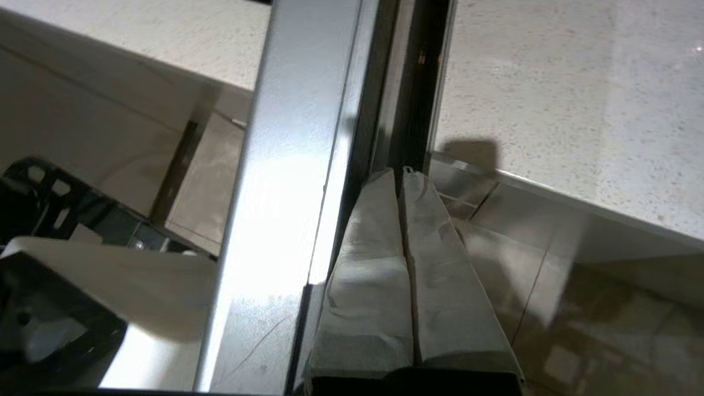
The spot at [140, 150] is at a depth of 108.5 centimeters.
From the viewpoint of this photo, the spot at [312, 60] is 15.1 centimeters away.
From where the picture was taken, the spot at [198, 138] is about 126.1 centimeters away.
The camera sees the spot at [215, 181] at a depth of 126.5 centimeters.
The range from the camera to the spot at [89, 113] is 93.0 centimeters.
